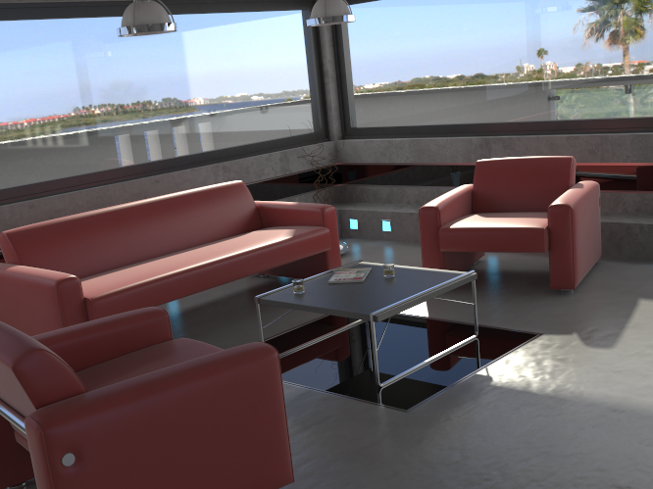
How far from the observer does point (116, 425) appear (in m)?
3.17

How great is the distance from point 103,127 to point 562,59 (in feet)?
13.2

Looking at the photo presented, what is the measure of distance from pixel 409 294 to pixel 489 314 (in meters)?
1.11

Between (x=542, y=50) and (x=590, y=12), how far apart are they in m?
0.54

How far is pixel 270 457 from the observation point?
11.8 ft

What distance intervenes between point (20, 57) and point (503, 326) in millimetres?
4289

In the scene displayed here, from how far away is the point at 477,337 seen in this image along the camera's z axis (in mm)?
5521

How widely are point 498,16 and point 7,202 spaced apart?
4.60 metres

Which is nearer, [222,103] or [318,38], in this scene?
[222,103]

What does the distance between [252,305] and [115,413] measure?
3.69 metres

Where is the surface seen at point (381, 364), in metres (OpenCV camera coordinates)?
(0.33, 0.72, 5.21)

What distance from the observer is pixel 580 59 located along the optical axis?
7.62 meters

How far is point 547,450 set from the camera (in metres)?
3.87

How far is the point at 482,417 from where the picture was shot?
429cm

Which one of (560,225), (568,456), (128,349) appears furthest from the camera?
(560,225)

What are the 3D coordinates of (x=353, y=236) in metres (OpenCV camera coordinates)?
(0.28, -0.08, 9.08)

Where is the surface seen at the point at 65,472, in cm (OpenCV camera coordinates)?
(-93, 82, 307)

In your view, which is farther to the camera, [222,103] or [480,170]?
[222,103]

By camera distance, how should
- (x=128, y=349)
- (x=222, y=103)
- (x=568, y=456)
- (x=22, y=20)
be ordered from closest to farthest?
(x=568, y=456), (x=128, y=349), (x=22, y=20), (x=222, y=103)

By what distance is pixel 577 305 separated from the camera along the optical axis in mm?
5982

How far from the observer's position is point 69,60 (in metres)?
7.26

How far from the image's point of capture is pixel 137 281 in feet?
18.8

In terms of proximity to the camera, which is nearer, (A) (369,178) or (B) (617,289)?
(B) (617,289)
